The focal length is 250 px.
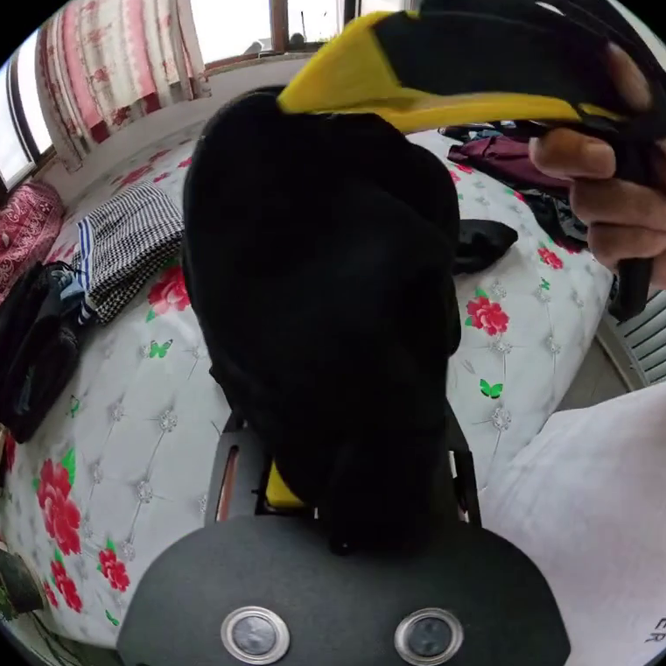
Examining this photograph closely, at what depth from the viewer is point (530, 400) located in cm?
27.4

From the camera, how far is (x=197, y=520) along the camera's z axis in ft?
0.74

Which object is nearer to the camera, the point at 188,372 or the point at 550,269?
the point at 188,372

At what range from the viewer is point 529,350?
0.31 metres

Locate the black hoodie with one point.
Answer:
[319, 276]

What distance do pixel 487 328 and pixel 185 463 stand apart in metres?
0.48

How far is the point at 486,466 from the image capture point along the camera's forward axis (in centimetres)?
23.7

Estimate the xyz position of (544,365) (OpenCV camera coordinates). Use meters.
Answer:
(0.338, 0.045, 0.299)

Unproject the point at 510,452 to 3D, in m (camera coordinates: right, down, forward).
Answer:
(0.231, 0.152, 0.242)

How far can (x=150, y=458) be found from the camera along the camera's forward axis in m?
0.26

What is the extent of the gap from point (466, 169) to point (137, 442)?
3.569 feet

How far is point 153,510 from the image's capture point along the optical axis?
22.7 cm

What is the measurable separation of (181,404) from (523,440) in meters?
0.48

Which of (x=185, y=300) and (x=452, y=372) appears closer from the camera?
(x=452, y=372)

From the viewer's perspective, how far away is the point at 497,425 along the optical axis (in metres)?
0.26

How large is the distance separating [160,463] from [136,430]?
7.1 centimetres

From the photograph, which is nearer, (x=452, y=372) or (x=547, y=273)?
(x=452, y=372)

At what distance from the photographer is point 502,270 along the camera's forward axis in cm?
40.2
